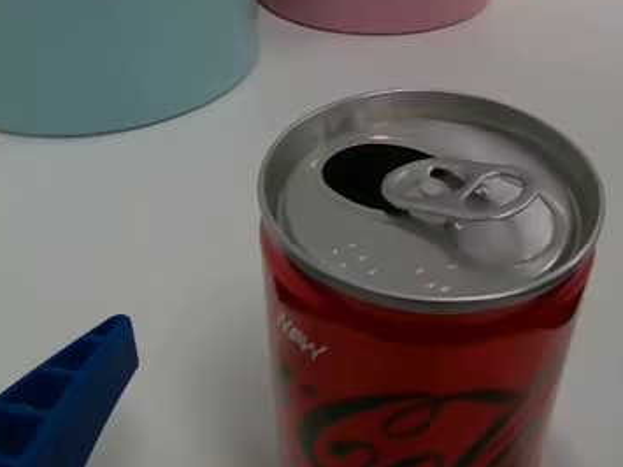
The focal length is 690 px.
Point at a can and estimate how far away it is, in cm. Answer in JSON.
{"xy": [423, 301], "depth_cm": 8.9}
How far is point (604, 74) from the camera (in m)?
0.346
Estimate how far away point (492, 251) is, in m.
0.096
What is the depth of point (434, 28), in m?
0.381
